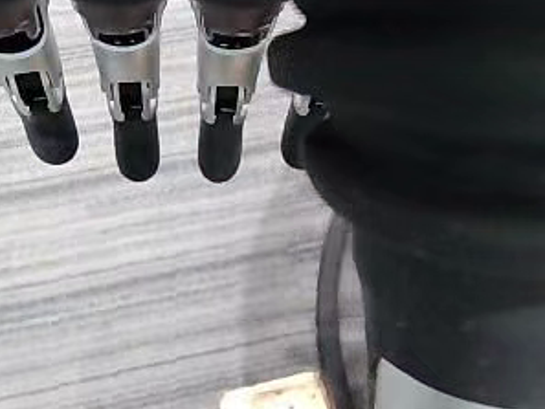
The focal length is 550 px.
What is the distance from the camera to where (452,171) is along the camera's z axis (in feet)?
0.213

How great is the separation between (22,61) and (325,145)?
0.097 meters

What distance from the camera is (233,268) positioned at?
0.654 m

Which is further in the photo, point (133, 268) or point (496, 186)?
point (133, 268)

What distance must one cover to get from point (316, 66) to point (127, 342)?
0.573 m

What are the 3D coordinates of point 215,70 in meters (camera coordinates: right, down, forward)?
(-0.017, -0.037, 0.166)

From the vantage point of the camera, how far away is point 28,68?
142 millimetres

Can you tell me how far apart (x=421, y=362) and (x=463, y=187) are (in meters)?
0.024

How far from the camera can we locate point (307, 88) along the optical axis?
0.074 m

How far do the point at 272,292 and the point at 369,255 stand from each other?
58.0 cm

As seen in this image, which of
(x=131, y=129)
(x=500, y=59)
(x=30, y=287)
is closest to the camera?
(x=500, y=59)

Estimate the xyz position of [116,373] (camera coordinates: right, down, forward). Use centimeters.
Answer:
(-17.2, 18.5, 57.3)

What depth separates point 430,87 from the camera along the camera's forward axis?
61 millimetres

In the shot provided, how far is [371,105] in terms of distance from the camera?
6.6cm

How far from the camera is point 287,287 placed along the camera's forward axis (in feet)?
2.142

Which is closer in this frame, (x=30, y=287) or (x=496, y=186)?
(x=496, y=186)

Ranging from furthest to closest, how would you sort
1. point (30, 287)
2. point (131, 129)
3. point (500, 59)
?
1. point (30, 287)
2. point (131, 129)
3. point (500, 59)

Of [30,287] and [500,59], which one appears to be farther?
[30,287]

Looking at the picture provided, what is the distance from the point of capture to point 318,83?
7.1 centimetres

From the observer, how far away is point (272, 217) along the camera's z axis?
2.277 feet

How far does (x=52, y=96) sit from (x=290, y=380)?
1.653ft

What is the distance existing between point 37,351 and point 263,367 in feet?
0.839

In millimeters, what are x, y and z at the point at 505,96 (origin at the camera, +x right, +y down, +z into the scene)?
(21, -10, 58)
